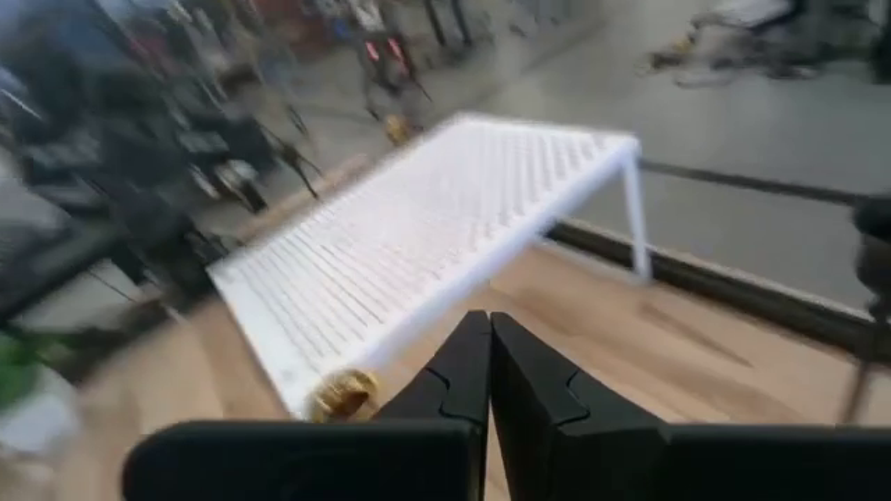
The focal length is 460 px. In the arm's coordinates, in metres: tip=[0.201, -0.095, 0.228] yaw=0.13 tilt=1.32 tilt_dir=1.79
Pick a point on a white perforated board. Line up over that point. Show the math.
White perforated board: at (446, 238)
Spot straight below the gripper: below the picture
Error right in the picture ≈ -0.044 m
Error up in the picture ≈ 0.200 m
Picture right, in the arm's axes = (cos(yaw), sin(yaw)) = (cos(0.13), sin(0.13)) = (0.992, 0.130)
Picture up, in the arm's axes = (-sin(yaw), cos(yaw)) = (-0.130, 0.992)
Move = error right × picture right + error up × picture up = -0.044 × (0.992, 0.130) + 0.200 × (-0.130, 0.992) = (-0.070, 0.193) m
New position = tip + move = (0.201, -0.095) + (-0.070, 0.193) = (0.131, 0.098) m
Length of the move = √((-0.070)² + 0.193²) = 0.205 m
Lined up before the move (within 0.02 m)? 0.205 ≥ 0.02, so no
